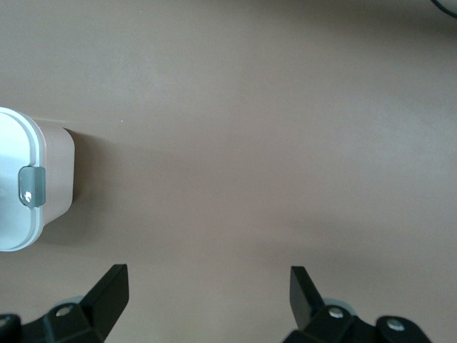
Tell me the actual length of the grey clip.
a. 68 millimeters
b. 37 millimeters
a
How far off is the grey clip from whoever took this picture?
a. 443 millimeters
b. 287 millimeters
a
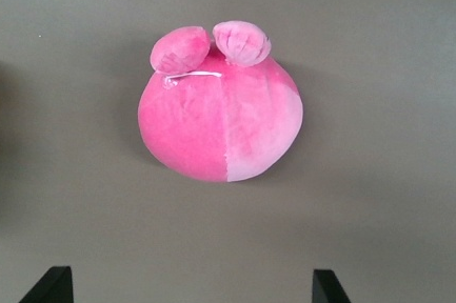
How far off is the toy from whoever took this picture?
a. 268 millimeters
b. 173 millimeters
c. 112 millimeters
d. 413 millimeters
d
